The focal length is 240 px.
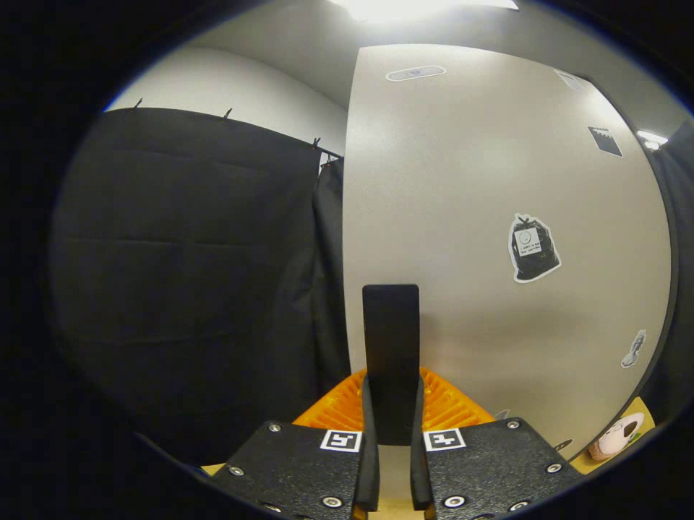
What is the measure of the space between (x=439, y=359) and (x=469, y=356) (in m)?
0.024

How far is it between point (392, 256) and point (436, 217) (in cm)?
4.9

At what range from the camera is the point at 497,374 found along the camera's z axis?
0.131 m

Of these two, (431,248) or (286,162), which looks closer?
(431,248)

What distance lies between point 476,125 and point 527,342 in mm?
211

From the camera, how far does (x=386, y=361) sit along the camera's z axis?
0.414ft

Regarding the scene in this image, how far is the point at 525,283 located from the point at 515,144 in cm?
13.1

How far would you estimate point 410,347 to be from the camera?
12.6 cm

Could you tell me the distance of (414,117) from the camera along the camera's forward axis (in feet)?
0.565

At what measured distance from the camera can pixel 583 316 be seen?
0.322 feet

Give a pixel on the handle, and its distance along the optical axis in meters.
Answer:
[391,346], 0.127 meters

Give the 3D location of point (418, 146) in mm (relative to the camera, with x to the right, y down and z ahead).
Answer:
(57, -113, 170)

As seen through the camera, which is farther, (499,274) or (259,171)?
(259,171)

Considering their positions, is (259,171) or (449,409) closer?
(449,409)

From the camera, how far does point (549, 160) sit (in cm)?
11.3

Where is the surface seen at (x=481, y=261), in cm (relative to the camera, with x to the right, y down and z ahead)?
(9.6, 0.1, 14.5)

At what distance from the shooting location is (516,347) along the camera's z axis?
0.411 feet

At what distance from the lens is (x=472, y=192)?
14.8cm
